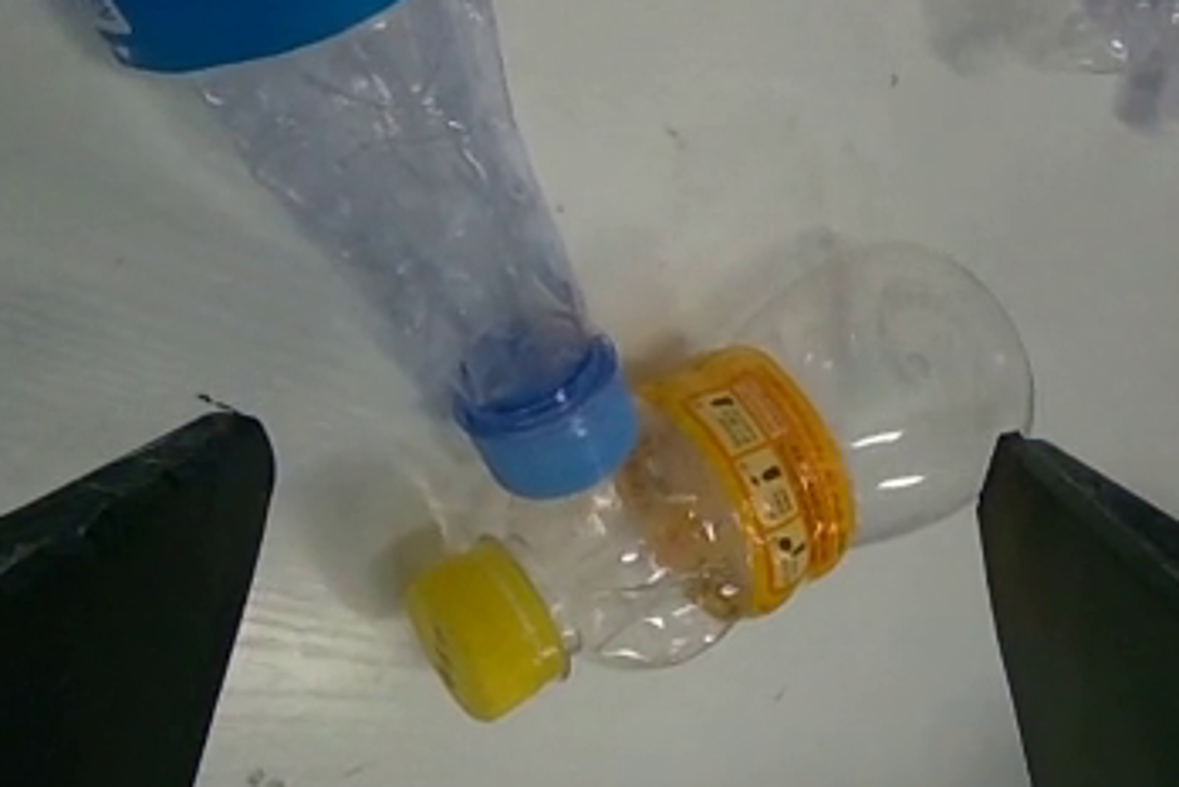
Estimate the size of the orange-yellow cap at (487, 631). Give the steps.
Physical span ≈ 3.1 cm
Opposite edges: (450, 556), (522, 701)
Apparent span = √((522 − 450)² + (701 − 556)²) = 162 px
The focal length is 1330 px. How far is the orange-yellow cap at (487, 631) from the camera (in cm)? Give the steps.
Depth = focal length × physical span / apparent span = 1330 × 3.1 / 162 = 25.5 cm
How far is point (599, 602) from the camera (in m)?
0.27
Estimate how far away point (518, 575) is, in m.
0.26
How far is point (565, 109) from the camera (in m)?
0.27
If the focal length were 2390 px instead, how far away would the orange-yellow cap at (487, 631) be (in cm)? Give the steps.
Depth = focal length × physical span / apparent span = 2390 × 3.1 / 162 = 45.7 cm
